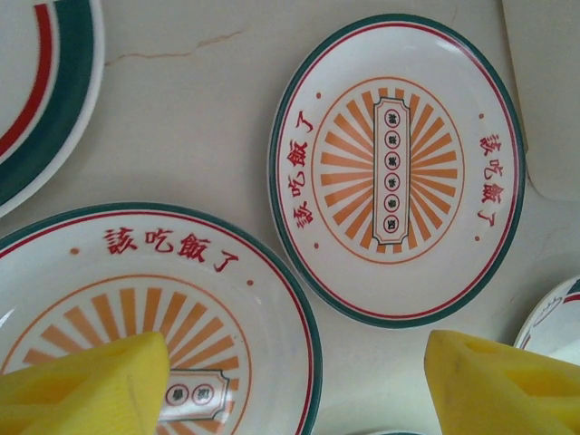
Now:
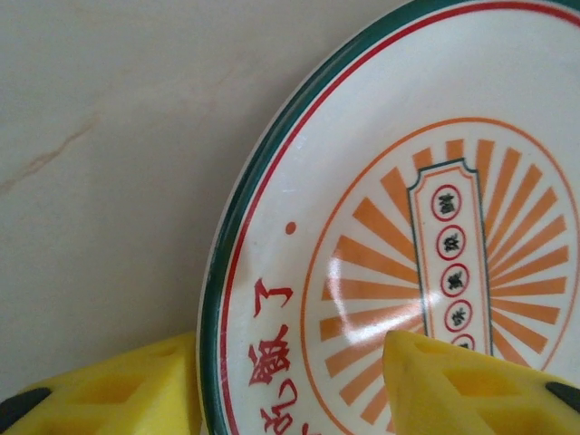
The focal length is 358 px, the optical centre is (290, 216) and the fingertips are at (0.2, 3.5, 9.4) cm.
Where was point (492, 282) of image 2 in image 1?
[412, 171]
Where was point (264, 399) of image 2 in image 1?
[291, 172]
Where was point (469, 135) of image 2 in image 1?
[407, 89]
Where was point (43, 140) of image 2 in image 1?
[225, 29]
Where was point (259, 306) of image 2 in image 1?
[298, 124]
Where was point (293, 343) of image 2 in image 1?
[308, 155]
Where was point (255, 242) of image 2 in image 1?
[303, 91]
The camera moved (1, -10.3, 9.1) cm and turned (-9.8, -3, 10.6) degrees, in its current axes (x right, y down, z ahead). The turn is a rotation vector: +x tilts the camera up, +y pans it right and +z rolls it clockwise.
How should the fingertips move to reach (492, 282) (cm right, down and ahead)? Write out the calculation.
Match in image 1: (412, 171)
Lens distortion: small
Corrected for the turn = (412, 171) rotated by (9.8, 3, -10.6) degrees = (422, 80)
Parallax in y = 80 − 282 = -202 px
Pixels from centre = 80 − 216 = -136 px
Depth = (focal length × move down − pixels from centre × move ahead) ÷ parallax = (358 × (-10.3) − (-136) × 9.1) ÷ (-202) = (-3687.4 − (-1237.6)) ÷ (-202) = -2449.8 ÷ (-202) = 12.1 cm
Right of the camera = (x − centre x) × depth ÷ focal length = (492 − 290) × 12.1 ÷ 358 = 6.8 cm
Down from the camera = (y − centre y) × depth ÷ focal length = (282 − 216) × 12.1 ÷ 358 = 2.2 cm
From the fingertips = (right, down, depth) − fingertips = (6.8, 2.2, 12.1) − (0.2, 3.5, 9.4) = (6.6, -1.3, 2.7) cm
Would the fingertips close on that exact spot? no
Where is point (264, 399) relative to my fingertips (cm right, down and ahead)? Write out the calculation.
Match in image 1: (291, 172)
Lens distortion: small
Corrected for the turn = (291, 172) rotated by (9.8, 3, -10.6) degrees = (296, 107)
Parallax in y = 107 − 399 = -292 px
Pixels from centre = 107 − 216 = -109 px
Depth = (focal length × move down − pixels from centre × move ahead) ÷ parallax = (358 × (-10.3) − (-109) × 9.1) ÷ (-292) = (-3687.4 − (-991.9)) ÷ (-292) = -2695.5 ÷ (-292) = 9.2 cm
Right of the camera = (x − centre x) × depth ÷ focal length = (264 − 290) × 9.2 ÷ 358 = -0.7 cm
Down from the camera = (y − centre y) × depth ÷ focal length = (399 − 216) × 9.2 ÷ 358 = 4.7 cm
From the fingertips = (right, down, depth) − fingertips = (-0.7, 4.7, 9.2) − (0.2, 3.5, 9.4) = (-0.9, 1.2, -0.2) cm
Would the fingertips close on that exact spot? maybe
